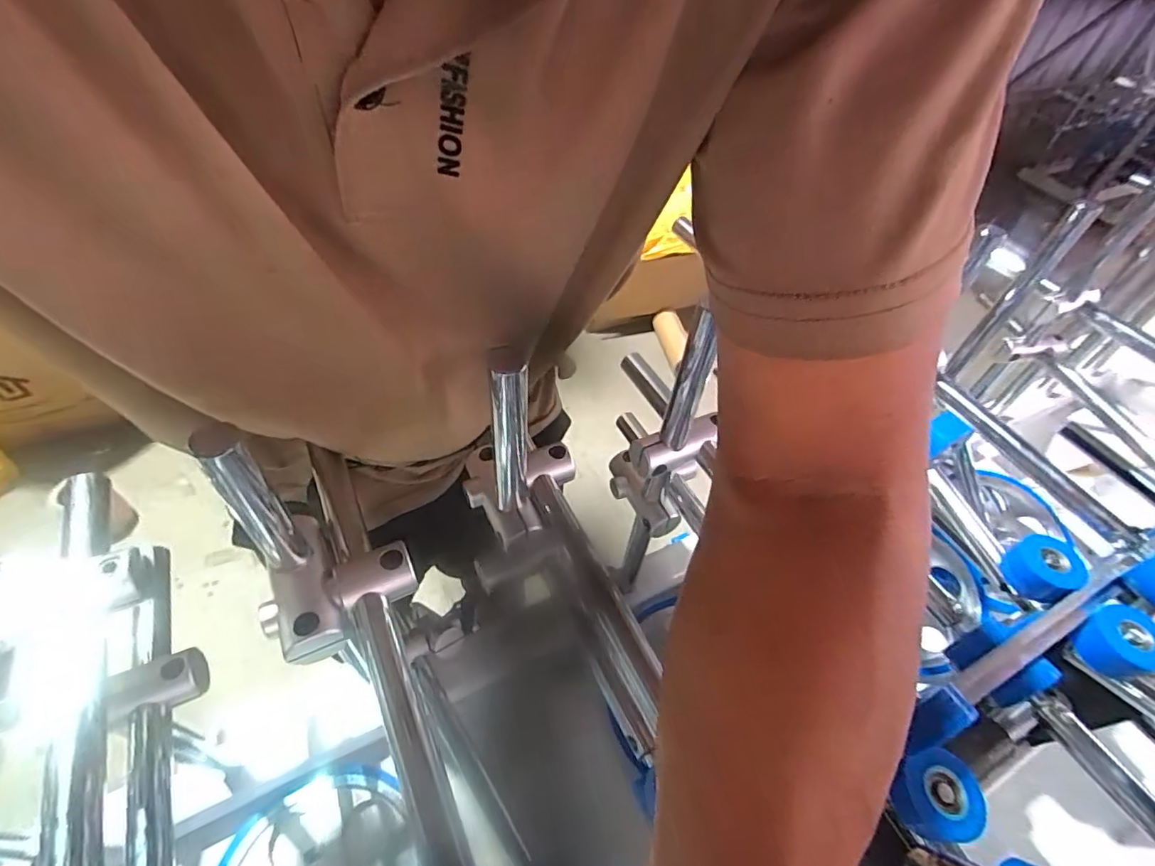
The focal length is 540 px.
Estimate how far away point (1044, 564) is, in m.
0.43
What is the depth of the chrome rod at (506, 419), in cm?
34.3
